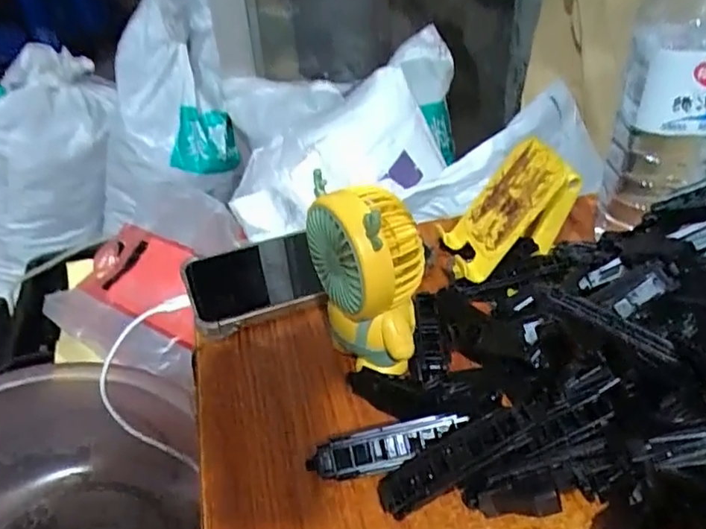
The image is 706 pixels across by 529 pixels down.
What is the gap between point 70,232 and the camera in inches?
46.09

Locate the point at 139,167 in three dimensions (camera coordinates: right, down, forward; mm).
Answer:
(-379, -173, 1046)

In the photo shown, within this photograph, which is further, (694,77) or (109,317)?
(109,317)

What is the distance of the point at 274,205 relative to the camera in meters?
0.524

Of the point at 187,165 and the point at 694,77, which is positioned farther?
the point at 187,165

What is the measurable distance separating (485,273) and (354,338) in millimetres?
106

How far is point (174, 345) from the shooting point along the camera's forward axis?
2.628 ft

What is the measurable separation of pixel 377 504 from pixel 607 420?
0.367ft

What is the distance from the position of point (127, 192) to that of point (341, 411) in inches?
35.59

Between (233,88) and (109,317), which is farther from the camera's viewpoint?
(233,88)

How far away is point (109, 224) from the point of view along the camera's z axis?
117.2 cm

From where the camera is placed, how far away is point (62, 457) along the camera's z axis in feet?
1.929

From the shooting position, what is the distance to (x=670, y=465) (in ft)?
0.732

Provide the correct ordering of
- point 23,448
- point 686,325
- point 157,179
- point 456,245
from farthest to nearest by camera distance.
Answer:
1. point 157,179
2. point 23,448
3. point 456,245
4. point 686,325

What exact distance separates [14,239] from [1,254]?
50mm

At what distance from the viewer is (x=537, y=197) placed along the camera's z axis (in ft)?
1.176

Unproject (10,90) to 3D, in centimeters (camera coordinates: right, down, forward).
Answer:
(-71.7, -36.5, 123.5)

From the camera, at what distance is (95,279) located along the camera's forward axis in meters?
0.895

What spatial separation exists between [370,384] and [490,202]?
0.505ft

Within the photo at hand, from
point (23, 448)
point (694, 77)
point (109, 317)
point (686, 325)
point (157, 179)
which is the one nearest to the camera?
point (686, 325)

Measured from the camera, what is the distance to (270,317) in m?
0.377

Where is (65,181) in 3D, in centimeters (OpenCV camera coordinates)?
(-57.9, -16.8, 118.7)

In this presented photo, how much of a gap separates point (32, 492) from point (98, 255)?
0.459m
